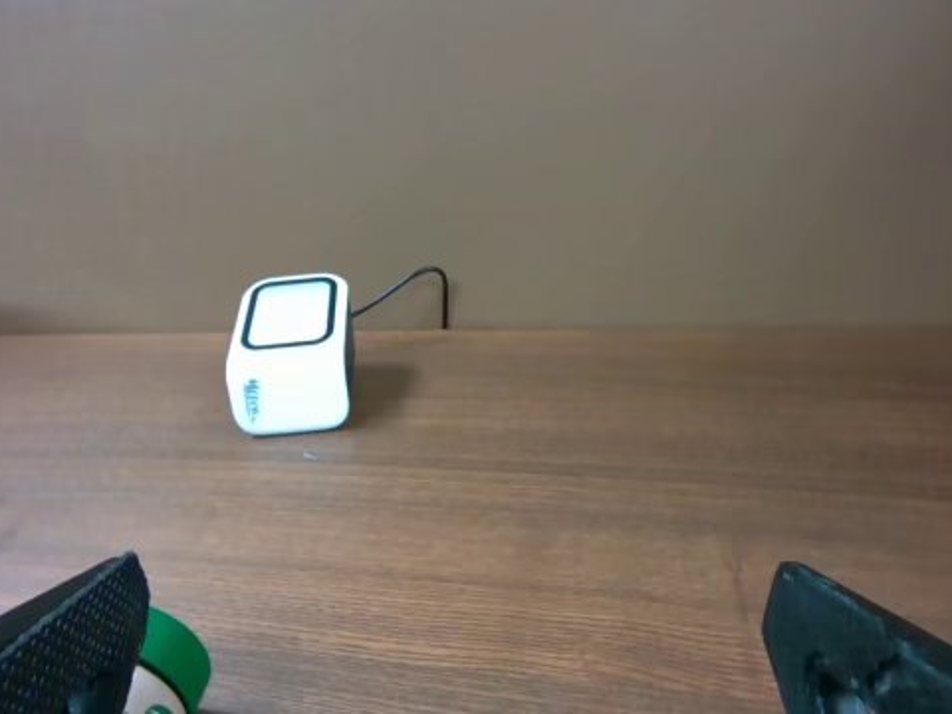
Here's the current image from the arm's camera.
The breadth of the white rounded-square barcode scanner at (292, 350) is about 9.4 centimeters.
